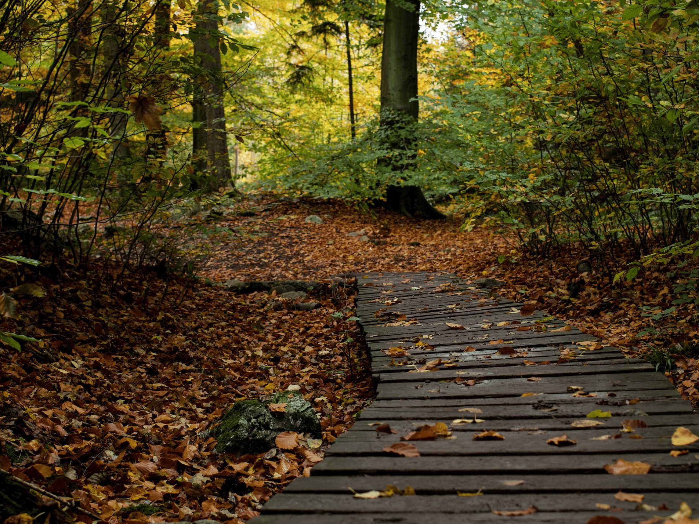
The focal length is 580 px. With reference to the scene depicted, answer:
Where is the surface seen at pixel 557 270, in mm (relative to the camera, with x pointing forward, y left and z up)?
(7788, -2857, -123)

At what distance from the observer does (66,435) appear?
3.74m

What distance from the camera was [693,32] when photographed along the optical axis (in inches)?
183

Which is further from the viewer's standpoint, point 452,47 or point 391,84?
point 452,47

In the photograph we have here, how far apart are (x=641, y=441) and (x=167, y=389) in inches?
159

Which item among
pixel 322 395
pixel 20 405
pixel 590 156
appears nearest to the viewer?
pixel 20 405

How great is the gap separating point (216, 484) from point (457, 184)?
9.66 meters

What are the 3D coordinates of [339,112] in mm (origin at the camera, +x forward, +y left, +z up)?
(24117, 386, 6179)

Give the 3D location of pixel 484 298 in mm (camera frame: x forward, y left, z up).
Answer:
(6925, -1646, -439)

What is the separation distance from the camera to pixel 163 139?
664 cm

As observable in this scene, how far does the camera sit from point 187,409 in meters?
4.93

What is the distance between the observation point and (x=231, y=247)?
13.4 meters

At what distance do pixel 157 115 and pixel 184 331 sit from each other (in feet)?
9.90

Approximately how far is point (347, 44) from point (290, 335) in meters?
13.1

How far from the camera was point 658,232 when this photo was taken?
717 cm

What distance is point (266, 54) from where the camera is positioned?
22.8 m

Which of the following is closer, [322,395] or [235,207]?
[322,395]

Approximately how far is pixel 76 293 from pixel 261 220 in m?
9.18

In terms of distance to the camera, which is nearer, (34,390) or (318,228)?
(34,390)

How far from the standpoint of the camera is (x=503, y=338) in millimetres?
4896

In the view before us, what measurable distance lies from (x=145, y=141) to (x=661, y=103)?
17.7 feet

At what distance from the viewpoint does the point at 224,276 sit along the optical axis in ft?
37.0

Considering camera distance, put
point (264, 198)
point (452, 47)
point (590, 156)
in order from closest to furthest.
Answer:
point (590, 156) < point (264, 198) < point (452, 47)
